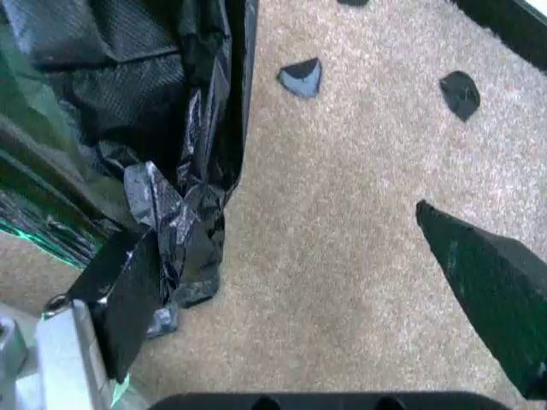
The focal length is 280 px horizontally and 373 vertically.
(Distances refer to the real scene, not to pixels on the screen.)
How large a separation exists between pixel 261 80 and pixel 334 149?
0.421ft

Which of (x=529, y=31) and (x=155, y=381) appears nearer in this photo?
(x=155, y=381)

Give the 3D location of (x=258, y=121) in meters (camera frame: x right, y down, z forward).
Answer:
(-0.016, -0.089, 0.389)

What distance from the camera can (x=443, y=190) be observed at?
0.399m

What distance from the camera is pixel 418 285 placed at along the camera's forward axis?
36.9 centimetres

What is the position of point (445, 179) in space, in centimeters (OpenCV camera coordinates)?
(25.7, -3.0, 40.3)

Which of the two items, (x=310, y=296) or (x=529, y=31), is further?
(x=529, y=31)

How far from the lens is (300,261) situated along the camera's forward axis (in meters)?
0.358

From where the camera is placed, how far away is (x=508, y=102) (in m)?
0.439

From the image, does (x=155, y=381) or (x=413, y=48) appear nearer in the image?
(x=155, y=381)

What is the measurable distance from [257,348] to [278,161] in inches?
7.17

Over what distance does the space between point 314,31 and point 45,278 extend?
0.435 meters

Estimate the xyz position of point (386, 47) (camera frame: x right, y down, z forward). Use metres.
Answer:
(0.184, -0.188, 0.435)

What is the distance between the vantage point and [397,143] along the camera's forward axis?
0.406 meters

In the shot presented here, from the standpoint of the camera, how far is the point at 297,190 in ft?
1.235

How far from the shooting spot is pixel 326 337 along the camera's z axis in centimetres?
34.4

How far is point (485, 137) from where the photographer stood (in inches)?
16.66

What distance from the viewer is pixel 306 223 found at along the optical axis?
1.211 feet

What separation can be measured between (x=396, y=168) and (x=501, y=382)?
0.244 meters

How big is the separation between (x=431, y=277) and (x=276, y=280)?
0.211 metres

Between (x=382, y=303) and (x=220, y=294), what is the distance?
8.21 inches
